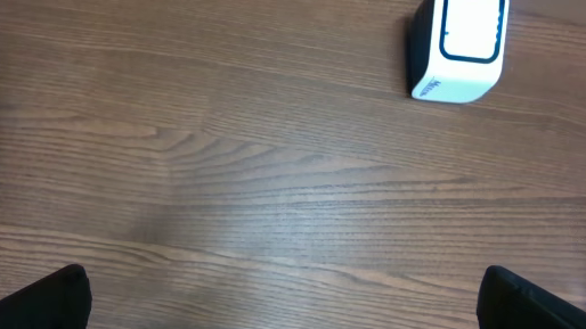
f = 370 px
Give me the range from the camera to the spot at pixel x=135, y=245.
1. 0.368 m
2. 0.093 m
3. 0.185 m
4. 0.730 m
1
dist the spot at pixel x=564, y=73 to the spot at pixel x=135, y=245?
1. 0.355 m
2. 0.594 m
3. 0.212 m
2
The spot at pixel x=564, y=73 — depth?
1. 0.092 m
2. 0.292 m
3. 0.164 m
4. 0.519 m
4
What's the z-distance of the spot at pixel x=304, y=36 from the camera?
1. 0.459 m
2. 0.796 m
1
Measure the straight-line distance from the spot at pixel x=195, y=163 to the spot at pixel x=461, y=182.
1. 0.923 m
2. 0.536 m
3. 0.312 m
3
